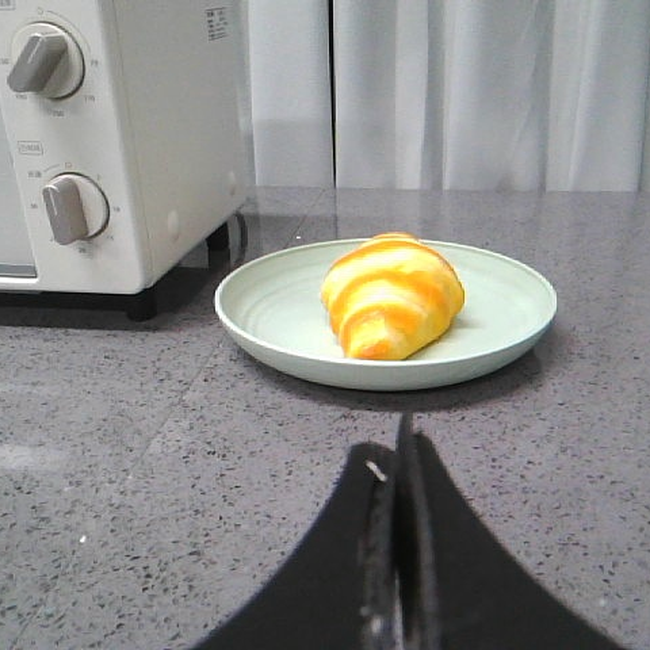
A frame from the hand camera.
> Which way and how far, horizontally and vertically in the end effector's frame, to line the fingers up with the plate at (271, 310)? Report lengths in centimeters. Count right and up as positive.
[-7.3, -7.5]
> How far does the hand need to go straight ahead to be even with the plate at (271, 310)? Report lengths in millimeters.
289
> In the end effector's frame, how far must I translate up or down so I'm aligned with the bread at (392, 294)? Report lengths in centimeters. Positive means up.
-4.6
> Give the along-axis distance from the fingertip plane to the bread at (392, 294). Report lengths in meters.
0.238
